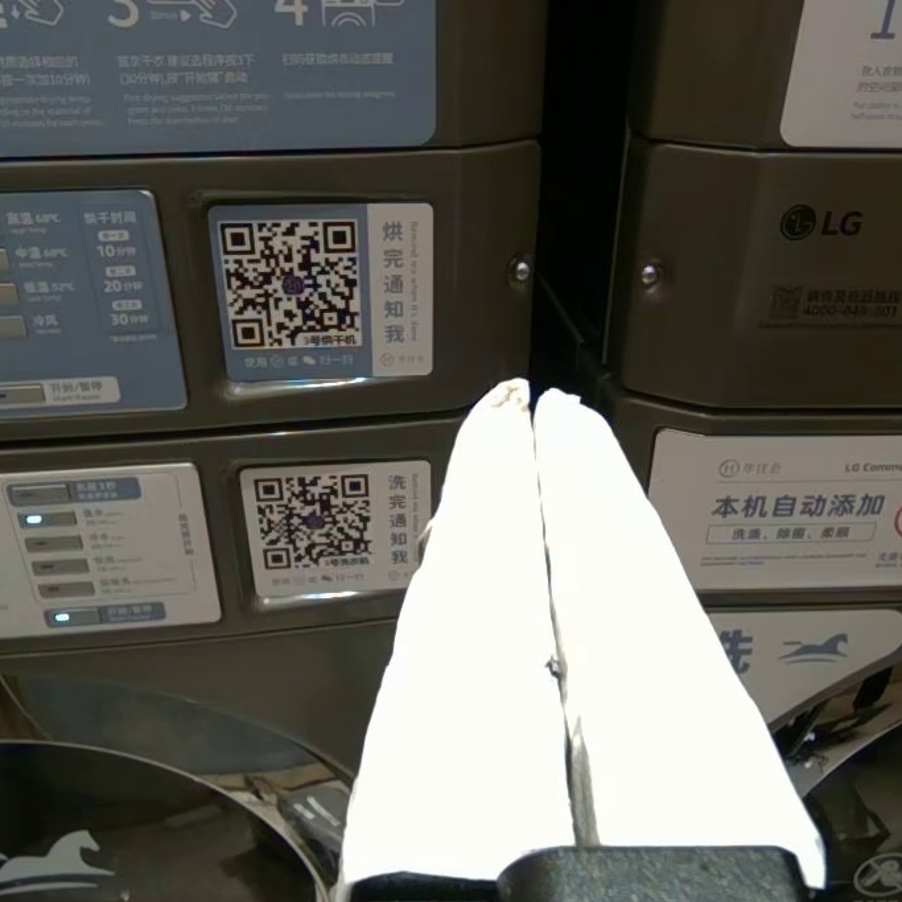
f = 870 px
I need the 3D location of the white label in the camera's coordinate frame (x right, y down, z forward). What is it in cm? (20.5, 2.3, 49.2)
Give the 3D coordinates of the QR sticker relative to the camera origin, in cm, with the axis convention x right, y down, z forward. (-7.4, -9.8, 39.8)
